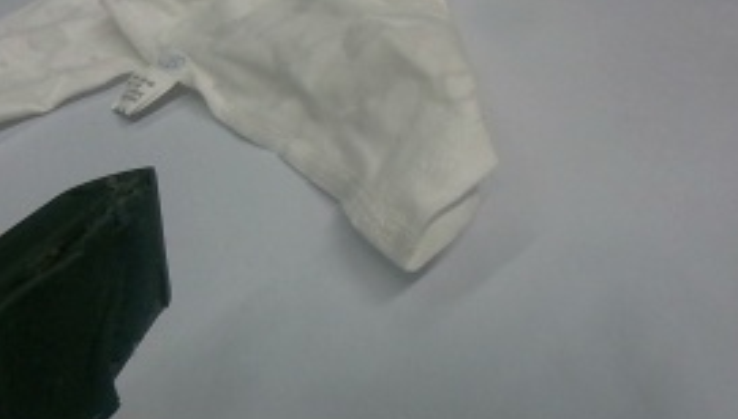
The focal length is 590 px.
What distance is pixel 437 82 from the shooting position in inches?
6.97

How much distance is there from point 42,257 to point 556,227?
149mm

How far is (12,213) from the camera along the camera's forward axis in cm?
20.1

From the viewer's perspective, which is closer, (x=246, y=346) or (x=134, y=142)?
(x=246, y=346)

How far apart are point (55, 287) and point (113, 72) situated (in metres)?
0.212

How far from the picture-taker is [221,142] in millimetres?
220

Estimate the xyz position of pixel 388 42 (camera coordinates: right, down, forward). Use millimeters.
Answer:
(7, -56, 196)

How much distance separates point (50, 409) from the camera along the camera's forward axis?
67 mm

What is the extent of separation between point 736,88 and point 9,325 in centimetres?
25.2

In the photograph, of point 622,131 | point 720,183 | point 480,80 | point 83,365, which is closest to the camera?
point 83,365

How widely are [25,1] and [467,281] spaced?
11.00 inches

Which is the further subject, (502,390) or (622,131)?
(622,131)

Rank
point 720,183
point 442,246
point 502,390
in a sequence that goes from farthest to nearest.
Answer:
point 720,183, point 442,246, point 502,390

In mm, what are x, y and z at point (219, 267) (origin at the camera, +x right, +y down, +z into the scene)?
(-44, 17, 180)

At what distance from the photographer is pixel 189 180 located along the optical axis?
0.679 feet

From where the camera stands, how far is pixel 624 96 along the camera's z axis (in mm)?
225

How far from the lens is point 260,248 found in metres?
0.184

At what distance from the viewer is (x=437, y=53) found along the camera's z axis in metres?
0.185

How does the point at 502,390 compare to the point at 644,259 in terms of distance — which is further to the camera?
the point at 644,259

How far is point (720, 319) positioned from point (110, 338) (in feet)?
0.496

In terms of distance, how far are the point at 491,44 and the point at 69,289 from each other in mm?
221

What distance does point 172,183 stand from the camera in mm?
207

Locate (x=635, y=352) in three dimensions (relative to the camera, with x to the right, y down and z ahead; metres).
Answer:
(0.069, 0.037, 0.152)
